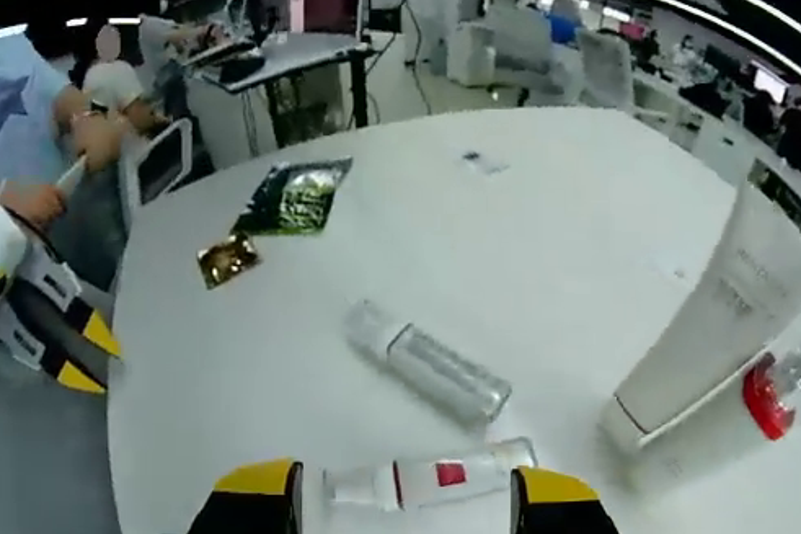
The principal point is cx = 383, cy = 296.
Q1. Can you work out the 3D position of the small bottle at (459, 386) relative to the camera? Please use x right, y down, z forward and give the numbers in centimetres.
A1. (3.4, 4.6, 20.5)

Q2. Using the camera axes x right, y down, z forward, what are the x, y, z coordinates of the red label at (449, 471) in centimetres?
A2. (2.5, 8.7, 17.1)

